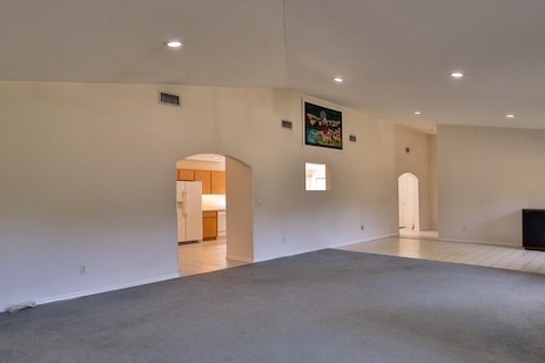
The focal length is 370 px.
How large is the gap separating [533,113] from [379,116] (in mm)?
4220

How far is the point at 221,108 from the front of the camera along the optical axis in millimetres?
6759

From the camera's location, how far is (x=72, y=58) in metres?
4.35

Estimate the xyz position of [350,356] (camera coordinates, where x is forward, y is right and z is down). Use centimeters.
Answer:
(287, 64, 142)

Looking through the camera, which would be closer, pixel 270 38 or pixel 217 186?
pixel 270 38

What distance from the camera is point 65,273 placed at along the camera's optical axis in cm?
515

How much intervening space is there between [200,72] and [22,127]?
2301 millimetres

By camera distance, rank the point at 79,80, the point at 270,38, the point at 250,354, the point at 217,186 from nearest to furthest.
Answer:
the point at 250,354, the point at 270,38, the point at 79,80, the point at 217,186

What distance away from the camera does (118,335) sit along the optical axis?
11.9 feet

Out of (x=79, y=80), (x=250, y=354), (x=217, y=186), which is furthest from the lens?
(x=217, y=186)

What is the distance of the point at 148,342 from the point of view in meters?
3.41

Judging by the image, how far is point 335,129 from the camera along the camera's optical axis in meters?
8.86

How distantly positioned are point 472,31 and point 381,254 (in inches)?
208

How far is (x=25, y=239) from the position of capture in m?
4.89

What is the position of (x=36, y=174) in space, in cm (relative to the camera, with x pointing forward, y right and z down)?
(500, -293, -8)

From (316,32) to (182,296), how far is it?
12.0 ft

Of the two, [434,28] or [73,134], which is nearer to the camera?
[434,28]

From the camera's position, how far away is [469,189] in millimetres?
9019

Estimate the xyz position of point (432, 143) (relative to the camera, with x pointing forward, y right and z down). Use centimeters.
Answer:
(1266, 575, -134)

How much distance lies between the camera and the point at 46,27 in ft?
11.5

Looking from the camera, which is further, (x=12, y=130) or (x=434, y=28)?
(x=12, y=130)

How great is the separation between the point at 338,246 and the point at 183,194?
14.2 feet

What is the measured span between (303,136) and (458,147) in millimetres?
4332
